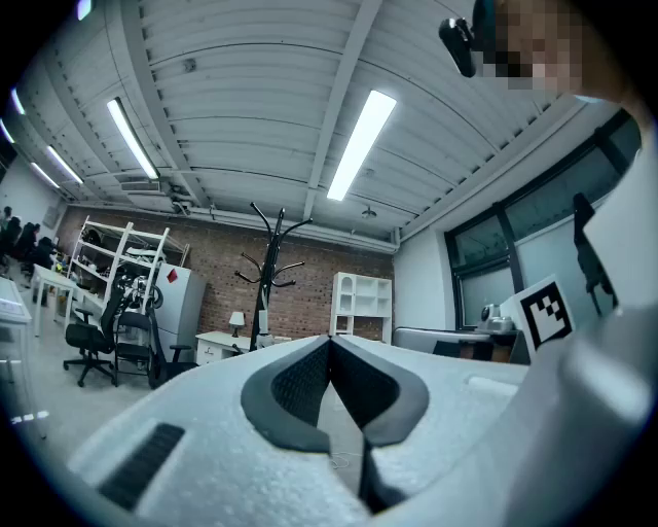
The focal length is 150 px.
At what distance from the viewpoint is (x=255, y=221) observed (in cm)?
230.5

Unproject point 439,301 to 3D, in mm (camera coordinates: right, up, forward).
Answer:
(1538, -578, 1881)

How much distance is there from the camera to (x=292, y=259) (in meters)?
2.61

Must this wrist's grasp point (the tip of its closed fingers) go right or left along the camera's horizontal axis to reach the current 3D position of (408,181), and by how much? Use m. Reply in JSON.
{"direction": "right", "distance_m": 1.019}

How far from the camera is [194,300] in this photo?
177.9cm

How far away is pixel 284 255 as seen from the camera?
259.7cm

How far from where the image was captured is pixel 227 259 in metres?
2.34

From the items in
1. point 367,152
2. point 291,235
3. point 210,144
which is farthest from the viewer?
point 291,235

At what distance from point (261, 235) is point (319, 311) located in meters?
1.65

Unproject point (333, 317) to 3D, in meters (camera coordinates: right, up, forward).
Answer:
(0.058, -0.878, 2.281)

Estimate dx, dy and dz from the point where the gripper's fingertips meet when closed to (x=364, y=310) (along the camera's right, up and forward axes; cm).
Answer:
(55.8, -77.0, 232.5)

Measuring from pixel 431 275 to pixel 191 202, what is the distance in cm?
413.5

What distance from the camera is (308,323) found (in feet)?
7.73

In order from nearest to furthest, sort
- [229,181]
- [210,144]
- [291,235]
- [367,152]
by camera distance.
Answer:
[367,152], [210,144], [229,181], [291,235]

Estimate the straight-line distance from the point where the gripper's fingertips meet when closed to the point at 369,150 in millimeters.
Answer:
1471

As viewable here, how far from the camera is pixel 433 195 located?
1908 millimetres

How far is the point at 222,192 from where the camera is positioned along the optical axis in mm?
2213

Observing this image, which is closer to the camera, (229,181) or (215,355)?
(215,355)

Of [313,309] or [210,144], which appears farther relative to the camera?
[313,309]

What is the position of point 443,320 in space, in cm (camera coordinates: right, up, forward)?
(153.5, -82.0, 174.6)

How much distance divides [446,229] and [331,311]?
7.618ft

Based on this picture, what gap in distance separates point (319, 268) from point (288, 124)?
6.871 feet

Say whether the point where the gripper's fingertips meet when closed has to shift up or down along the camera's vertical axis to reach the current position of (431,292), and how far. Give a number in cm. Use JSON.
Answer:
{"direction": "down", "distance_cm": 43.6}

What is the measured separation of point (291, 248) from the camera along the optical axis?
2.67 m

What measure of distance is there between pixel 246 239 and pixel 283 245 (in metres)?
0.67

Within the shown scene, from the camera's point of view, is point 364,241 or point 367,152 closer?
point 367,152

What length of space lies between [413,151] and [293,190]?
65.14 inches
